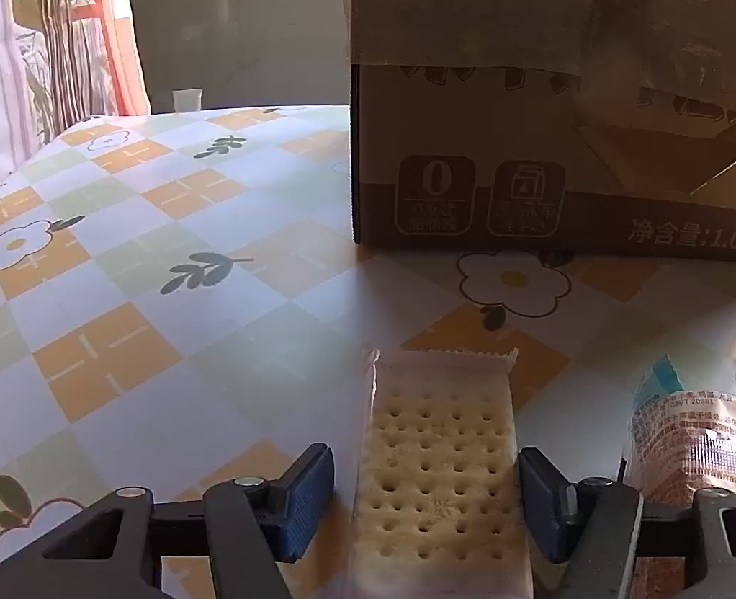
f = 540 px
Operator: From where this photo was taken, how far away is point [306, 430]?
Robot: 18 cm
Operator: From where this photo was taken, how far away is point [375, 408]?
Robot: 16 cm
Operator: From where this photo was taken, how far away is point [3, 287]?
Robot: 25 cm
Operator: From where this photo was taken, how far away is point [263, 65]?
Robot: 136 cm
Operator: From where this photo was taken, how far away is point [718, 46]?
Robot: 19 cm
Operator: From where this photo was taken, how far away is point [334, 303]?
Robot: 24 cm
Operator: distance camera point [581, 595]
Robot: 6 cm
